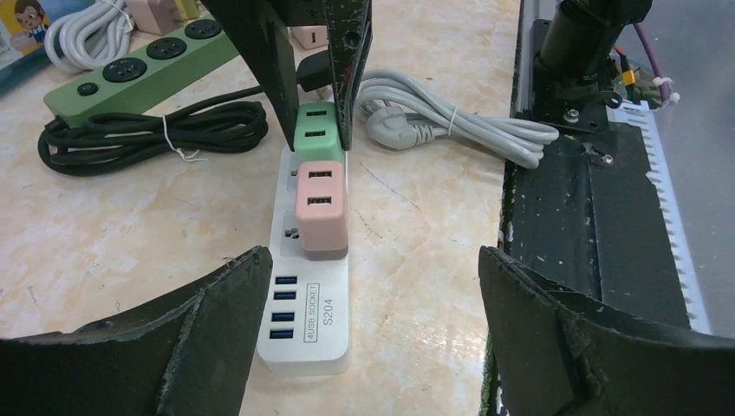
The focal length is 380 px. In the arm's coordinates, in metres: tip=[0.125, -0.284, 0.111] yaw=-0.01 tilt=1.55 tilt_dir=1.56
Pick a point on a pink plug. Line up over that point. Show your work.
Pink plug: pixel (322, 185)
Going straight down, the gripper lands at: (375, 343)
Gap right in the picture ≈ -0.028 m
Gap up in the picture ≈ 0.056 m
Picture right, in the arm's axes = (cos(yaw), sin(yaw)) = (cos(-0.01), sin(-0.01)) = (1.000, -0.010)
Picture up, in the arm's axes = (-sin(yaw), cos(yaw)) = (0.010, 1.000)
Move = gap right · picture right + gap up · picture up = -0.028 · (1.000, -0.010) + 0.056 · (0.010, 1.000) = (-0.027, 0.056) m
New position = tip + move = (0.125, -0.284) + (-0.027, 0.056) = (0.098, -0.228) m
Length of the move = √((-0.027)² + 0.056²) = 0.062 m
Lined up to begin with (within 0.02 m)? 0.062 ≥ 0.02, so no
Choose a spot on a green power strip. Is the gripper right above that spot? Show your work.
Green power strip: pixel (141, 78)
Going straight down, the gripper lands at: (375, 343)
Gap right in the picture ≈ -0.209 m
Gap up in the picture ≈ 0.219 m
Picture right, in the arm's axes = (cos(yaw), sin(yaw)) = (cos(-0.01), sin(-0.01)) = (1.000, -0.010)
Picture up, in the arm's axes = (-sin(yaw), cos(yaw)) = (0.010, 1.000)
Move = gap right · picture right + gap up · picture up = -0.209 · (1.000, -0.010) + 0.219 · (0.010, 1.000) = (-0.207, 0.221) m
New position = tip + move = (0.125, -0.284) + (-0.207, 0.221) = (-0.082, -0.063) m
Length of the move = √((-0.207)² + 0.221²) = 0.303 m
Lined up (within 0.02 m)? 0.303 ≥ 0.02, so no
